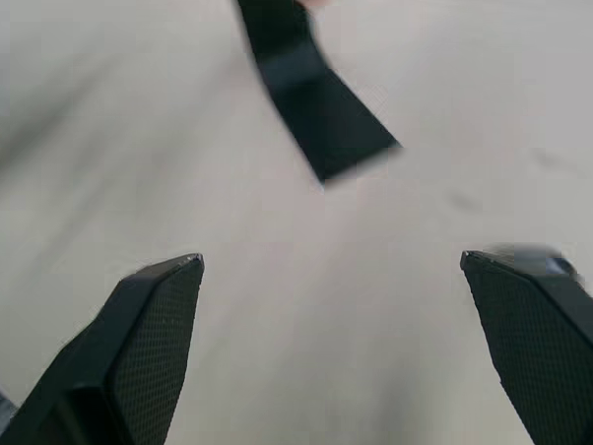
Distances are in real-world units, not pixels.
I'd like to know the distance between the spot at (x=308, y=87) and the spot at (x=274, y=120). Round it. Answer: 4 cm.
Please report the distance between the lens and the spot at (x=308, y=87). Round it. Answer: 29 cm.
I need the actual distance from the spot at (x=390, y=157) to the spot at (x=326, y=95), not the on-screen one. Round it. Answer: 7 cm.
How far back from the lens is the spot at (x=558, y=321)? Round it. Answer: 7 cm.
please estimate depth for the spot at (x=326, y=95)
Round it. Answer: 28 cm.
